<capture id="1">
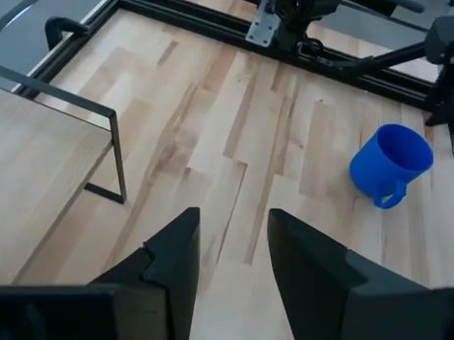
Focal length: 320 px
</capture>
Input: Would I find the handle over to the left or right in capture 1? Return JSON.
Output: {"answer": "right"}
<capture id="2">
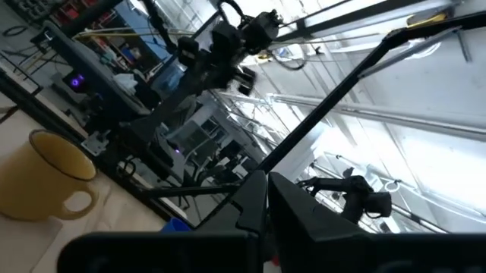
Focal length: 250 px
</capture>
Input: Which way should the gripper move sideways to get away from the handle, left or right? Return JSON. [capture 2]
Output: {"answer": "right"}
